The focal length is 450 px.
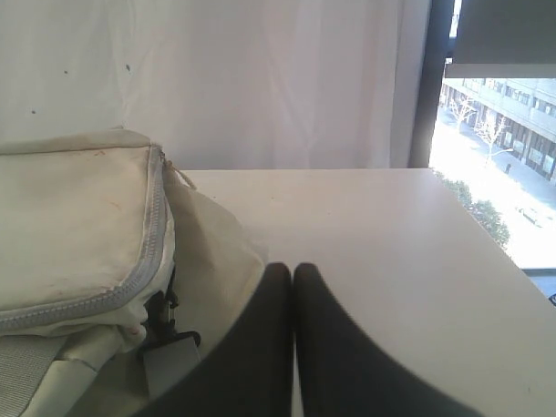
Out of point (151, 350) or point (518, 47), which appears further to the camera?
point (518, 47)

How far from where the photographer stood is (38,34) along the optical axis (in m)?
0.687

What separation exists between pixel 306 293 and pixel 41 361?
245 millimetres

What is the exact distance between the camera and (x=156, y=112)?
764 millimetres

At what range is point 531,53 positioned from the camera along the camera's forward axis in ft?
3.394

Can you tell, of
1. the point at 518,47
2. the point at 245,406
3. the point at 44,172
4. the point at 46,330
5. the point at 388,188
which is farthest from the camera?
the point at 518,47

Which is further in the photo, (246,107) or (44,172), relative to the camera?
(246,107)

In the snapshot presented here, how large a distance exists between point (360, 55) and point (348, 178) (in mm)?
211

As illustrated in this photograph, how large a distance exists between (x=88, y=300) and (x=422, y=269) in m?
0.354

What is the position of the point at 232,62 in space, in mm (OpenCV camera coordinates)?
(-75, -242, 735)

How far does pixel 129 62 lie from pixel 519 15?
839mm

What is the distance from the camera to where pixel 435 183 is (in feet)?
2.423

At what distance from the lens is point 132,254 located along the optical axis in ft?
1.106

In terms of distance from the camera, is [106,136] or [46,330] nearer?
[46,330]

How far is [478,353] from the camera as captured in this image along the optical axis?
395 mm

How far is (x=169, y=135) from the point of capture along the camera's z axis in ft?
2.575

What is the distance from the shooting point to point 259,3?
0.696 meters

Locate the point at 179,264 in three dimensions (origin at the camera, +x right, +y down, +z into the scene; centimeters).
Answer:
(-9.3, 5.2, 42.5)

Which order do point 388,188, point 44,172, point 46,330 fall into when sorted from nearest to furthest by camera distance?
point 46,330
point 44,172
point 388,188

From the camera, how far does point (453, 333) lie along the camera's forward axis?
0.417 m

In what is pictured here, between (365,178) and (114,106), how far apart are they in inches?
17.23

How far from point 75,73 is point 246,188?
333 millimetres

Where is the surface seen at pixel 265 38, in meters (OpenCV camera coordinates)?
(-0.020, -0.277, 0.722)
